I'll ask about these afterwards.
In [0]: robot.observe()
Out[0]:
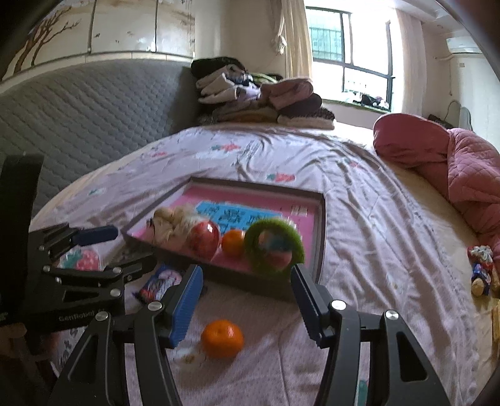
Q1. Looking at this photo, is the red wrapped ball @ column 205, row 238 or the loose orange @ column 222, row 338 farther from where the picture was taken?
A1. red wrapped ball

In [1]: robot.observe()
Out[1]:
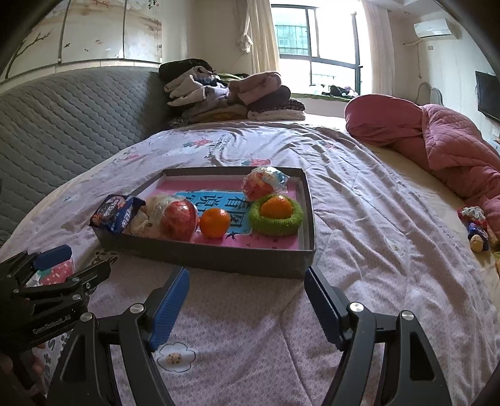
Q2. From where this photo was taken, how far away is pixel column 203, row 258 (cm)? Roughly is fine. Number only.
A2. 19

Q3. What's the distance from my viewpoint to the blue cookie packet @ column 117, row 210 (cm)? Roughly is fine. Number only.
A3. 19

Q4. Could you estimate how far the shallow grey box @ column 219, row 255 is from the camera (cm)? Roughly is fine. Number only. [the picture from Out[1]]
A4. 18

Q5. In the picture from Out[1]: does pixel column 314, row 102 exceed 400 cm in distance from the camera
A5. No.

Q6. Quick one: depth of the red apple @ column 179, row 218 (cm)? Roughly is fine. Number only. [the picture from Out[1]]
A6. 20

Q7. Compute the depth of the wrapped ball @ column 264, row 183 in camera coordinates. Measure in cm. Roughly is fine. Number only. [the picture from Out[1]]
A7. 27

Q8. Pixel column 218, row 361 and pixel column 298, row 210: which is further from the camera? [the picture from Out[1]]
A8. pixel column 298, row 210

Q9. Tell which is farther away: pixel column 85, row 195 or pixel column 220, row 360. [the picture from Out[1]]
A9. pixel column 85, row 195

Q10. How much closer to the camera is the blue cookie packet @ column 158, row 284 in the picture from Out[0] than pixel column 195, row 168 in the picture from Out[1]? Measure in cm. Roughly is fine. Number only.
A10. 19

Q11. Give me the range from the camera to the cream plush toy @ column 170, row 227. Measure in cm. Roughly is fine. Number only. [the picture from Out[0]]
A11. 26

